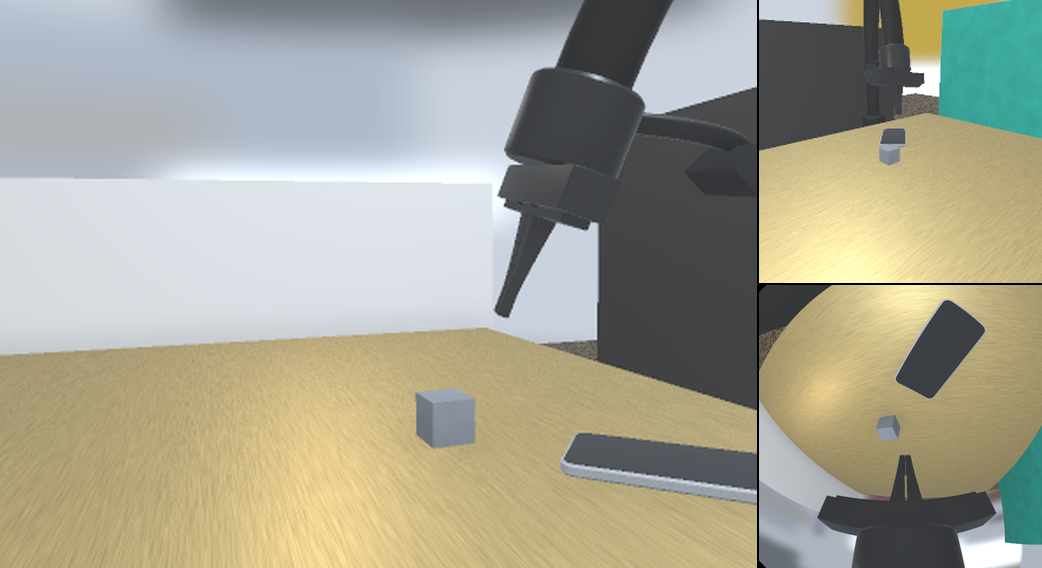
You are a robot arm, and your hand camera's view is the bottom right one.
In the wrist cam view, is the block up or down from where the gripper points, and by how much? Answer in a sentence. You need 8 mm up.
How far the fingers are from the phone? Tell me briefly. 150 mm.
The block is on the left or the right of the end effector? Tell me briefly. Should be left.
